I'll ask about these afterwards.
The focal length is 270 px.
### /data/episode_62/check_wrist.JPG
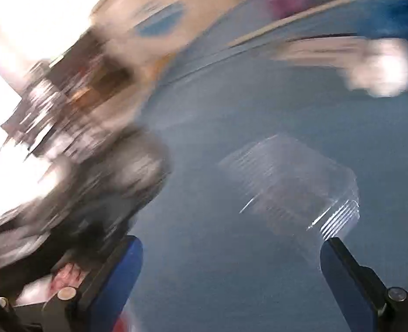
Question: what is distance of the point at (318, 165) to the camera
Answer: 18.0 centimetres.

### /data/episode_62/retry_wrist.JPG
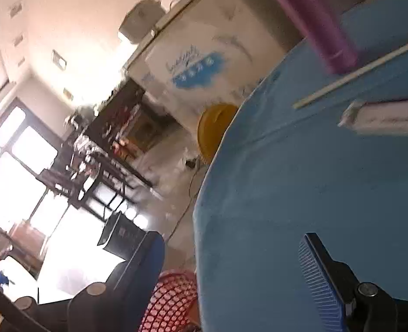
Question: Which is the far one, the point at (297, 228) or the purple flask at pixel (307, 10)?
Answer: The purple flask at pixel (307, 10).

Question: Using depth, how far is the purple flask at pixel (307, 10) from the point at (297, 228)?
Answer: 29.3 centimetres.

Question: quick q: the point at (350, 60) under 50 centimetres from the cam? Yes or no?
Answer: Yes.

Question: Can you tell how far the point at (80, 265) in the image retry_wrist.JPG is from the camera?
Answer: 257.3 centimetres.

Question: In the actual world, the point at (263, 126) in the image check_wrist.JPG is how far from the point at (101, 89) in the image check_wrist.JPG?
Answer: 334.5 centimetres.

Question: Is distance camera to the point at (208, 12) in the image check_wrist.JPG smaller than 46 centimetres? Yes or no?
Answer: No.

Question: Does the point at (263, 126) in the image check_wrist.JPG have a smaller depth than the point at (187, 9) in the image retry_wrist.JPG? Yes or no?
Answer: Yes.

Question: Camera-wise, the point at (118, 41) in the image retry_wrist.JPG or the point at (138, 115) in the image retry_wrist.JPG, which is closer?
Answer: The point at (118, 41) in the image retry_wrist.JPG.

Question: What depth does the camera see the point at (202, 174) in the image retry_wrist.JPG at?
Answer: 182.7 centimetres.

